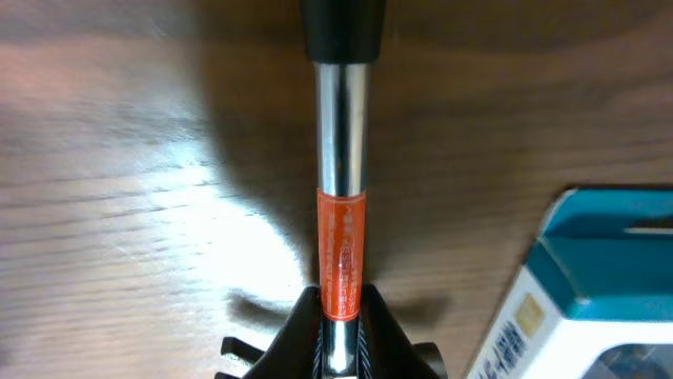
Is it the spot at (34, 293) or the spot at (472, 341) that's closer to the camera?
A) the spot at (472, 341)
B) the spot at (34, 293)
B) the spot at (34, 293)
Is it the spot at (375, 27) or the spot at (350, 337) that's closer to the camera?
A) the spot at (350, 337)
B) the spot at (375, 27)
B) the spot at (375, 27)
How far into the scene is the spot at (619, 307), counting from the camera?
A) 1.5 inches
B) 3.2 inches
B) 3.2 inches
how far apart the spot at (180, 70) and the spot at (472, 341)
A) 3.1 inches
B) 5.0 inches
B) 5.0 inches
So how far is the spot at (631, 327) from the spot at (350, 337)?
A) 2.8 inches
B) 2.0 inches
A) 2.8 inches
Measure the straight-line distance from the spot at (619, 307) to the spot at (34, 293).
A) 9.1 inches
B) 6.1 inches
B) 6.1 inches
